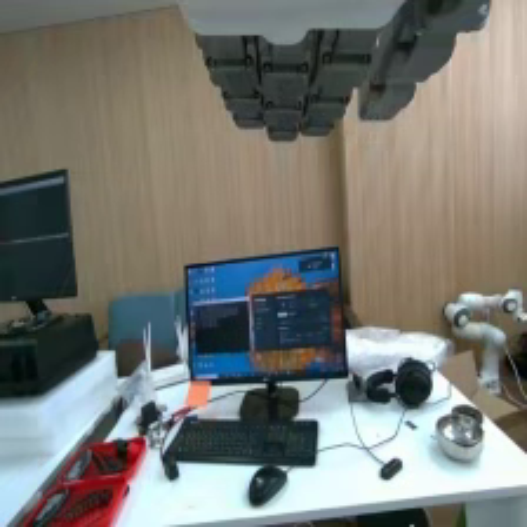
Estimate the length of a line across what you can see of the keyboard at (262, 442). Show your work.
Physical size: about 42.8 cm
Edges: (175, 439), (316, 444)
Size in the image = sqrt((316 - 175)^2 + (444 - 439)^2) = 141 px
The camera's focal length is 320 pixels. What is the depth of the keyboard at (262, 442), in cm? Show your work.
Distance from the camera = focal length * physical size / size in the image = 320 * 42.8 / 141 = 97.1 cm
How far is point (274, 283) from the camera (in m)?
1.08
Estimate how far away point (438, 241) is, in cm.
254.5
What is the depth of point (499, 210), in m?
2.56
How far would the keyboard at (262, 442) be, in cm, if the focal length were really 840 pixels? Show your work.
Distance from the camera = focal length * physical size / size in the image = 840 * 42.8 / 141 = 255.0 cm
